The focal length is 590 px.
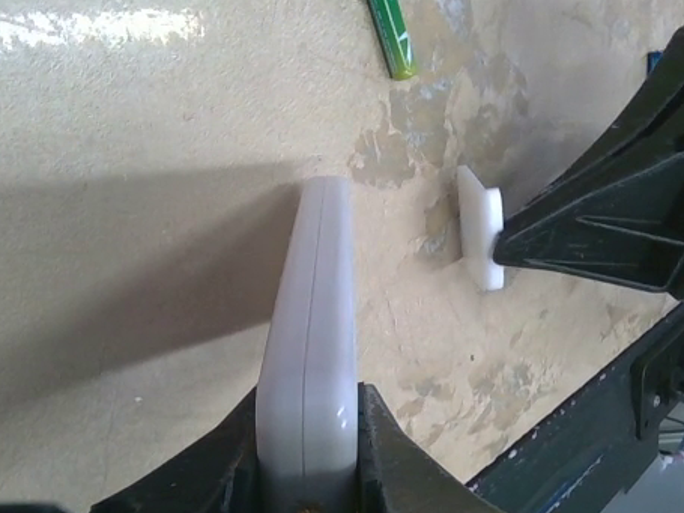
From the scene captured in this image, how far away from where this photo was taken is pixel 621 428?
43.5 cm

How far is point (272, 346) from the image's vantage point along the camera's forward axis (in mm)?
102

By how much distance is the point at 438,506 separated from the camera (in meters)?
0.07

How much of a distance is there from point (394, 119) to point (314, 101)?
0.137ft

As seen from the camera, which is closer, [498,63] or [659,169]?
[659,169]

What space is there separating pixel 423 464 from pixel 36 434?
12.6cm

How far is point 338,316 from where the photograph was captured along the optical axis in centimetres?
11.1

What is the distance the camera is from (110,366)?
176mm

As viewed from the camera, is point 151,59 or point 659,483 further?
point 659,483

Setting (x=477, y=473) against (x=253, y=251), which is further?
(x=477, y=473)

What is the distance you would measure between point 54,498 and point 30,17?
133 mm

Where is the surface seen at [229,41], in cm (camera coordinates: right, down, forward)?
(-3.6, -6.8, 18.9)

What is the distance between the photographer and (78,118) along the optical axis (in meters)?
0.16

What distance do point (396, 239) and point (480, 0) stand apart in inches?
4.56

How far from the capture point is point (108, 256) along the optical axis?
0.17m

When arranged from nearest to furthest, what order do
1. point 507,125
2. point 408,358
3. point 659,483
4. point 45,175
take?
point 45,175 → point 408,358 → point 507,125 → point 659,483

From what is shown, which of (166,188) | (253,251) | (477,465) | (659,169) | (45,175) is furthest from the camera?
(477,465)

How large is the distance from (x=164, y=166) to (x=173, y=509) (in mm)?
129

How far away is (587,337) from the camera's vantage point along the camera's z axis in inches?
15.36

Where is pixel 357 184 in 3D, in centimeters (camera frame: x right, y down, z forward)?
(0.6, -2.8, 23.3)

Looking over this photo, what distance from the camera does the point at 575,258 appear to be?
9.81 inches

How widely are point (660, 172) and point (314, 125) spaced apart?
14.0 centimetres

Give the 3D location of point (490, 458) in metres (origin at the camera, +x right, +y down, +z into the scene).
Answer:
(0.086, 0.116, 0.330)
